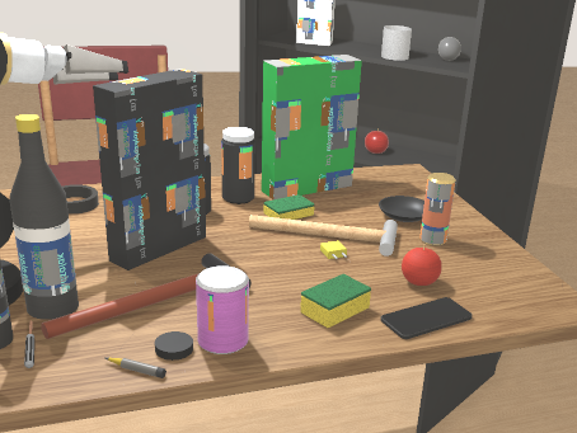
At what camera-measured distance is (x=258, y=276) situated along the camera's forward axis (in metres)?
1.305

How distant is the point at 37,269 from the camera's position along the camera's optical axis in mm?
1123

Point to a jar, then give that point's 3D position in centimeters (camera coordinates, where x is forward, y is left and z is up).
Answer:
(238, 164), at (154.7, 10.0, 10.5)

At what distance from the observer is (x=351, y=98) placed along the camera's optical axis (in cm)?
161.7

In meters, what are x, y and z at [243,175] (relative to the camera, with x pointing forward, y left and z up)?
(1.559, 0.091, 0.082)

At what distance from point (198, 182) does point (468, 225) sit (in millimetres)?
560

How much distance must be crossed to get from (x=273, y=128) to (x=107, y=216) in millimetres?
419

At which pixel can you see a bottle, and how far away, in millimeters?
(42, 229), 1099 millimeters

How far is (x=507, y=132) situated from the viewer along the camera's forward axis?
187.6cm

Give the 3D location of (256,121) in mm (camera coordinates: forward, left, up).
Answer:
(2460, 102, 304)

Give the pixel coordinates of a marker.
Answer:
(139, 367)

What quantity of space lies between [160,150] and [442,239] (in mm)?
552

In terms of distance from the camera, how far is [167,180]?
1318 mm

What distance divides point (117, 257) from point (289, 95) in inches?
19.04

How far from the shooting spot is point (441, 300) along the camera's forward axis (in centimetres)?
123.1

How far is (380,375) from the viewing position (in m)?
2.360

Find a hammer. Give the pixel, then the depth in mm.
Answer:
(126,302), 1167 mm

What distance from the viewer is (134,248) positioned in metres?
1.302
